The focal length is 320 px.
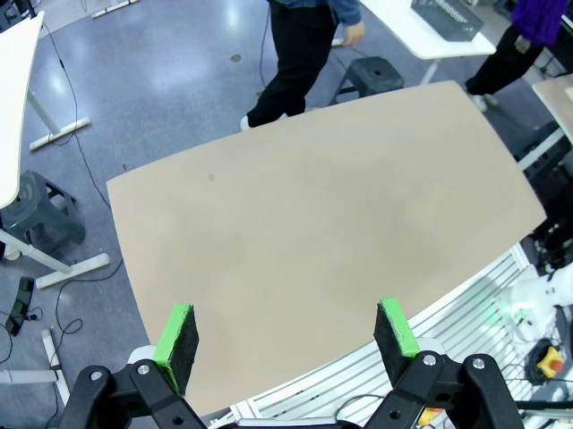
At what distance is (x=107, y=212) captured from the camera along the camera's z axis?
5.352 ft

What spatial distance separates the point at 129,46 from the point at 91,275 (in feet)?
6.013

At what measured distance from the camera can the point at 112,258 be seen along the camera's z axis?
1.537 metres

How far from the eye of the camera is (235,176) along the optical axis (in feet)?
2.545

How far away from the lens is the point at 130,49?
2.130 m

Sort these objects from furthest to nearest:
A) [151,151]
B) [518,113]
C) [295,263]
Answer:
[518,113] → [151,151] → [295,263]

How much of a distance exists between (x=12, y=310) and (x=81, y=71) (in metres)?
1.831

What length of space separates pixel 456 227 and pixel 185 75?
6.562 feet

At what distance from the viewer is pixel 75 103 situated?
1897 mm

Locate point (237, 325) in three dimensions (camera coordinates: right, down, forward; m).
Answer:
(-0.099, 0.216, 0.647)

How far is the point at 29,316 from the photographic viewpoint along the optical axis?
1330 mm

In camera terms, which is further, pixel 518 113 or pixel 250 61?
pixel 518 113

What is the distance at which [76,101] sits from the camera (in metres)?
1.902

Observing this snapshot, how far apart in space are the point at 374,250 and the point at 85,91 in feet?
7.584

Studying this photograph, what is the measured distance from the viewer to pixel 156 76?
6.651 feet

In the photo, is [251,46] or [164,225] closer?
[164,225]

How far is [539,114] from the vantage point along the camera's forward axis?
2362mm

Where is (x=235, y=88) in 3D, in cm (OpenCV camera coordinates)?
(-33.6, -88.6, 202.7)

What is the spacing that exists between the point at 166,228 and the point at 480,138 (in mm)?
986

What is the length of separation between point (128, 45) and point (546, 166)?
3.370 metres

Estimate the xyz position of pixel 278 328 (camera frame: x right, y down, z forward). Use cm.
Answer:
(-1.4, 22.2, 65.2)

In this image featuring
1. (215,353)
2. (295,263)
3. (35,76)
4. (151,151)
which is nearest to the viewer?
(215,353)
